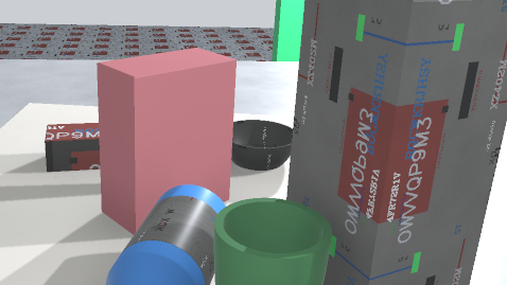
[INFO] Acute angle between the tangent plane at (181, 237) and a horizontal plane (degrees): 22
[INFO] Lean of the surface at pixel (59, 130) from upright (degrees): 90
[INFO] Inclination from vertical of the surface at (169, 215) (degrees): 82
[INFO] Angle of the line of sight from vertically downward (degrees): 68
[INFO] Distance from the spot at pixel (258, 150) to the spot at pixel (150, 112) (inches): 5.4
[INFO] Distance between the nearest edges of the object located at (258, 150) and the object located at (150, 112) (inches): 1.5
